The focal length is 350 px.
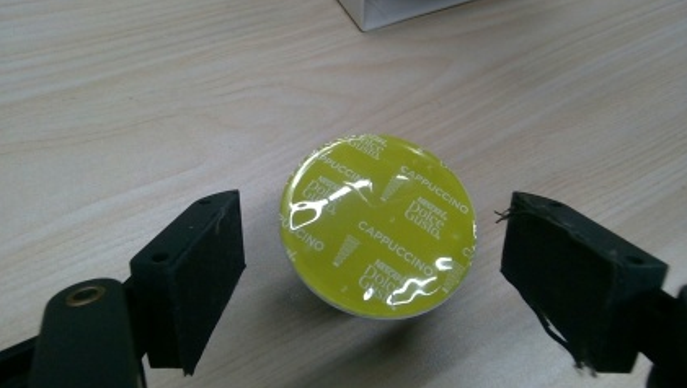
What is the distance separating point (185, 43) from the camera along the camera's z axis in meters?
0.167

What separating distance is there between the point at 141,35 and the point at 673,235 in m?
0.249

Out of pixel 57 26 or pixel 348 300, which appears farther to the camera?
pixel 57 26

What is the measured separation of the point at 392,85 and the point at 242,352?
12.7 centimetres

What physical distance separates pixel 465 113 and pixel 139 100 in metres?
0.144

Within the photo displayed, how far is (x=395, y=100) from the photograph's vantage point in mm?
162

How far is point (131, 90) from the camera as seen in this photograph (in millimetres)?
151

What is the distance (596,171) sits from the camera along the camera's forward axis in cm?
15.3

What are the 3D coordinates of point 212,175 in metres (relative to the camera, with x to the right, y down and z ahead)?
(-0.051, -0.007, 0.136)

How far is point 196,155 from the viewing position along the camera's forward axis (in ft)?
0.458

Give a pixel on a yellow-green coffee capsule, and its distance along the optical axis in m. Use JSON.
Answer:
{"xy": [376, 224], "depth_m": 0.094}

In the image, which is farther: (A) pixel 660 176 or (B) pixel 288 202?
(A) pixel 660 176

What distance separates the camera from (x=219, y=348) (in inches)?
4.28

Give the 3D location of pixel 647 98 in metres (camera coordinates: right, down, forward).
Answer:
(0.152, -0.048, 0.177)

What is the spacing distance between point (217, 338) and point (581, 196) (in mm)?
150

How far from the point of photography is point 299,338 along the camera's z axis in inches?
4.41

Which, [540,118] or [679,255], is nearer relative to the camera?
[679,255]

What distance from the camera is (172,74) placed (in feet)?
0.516
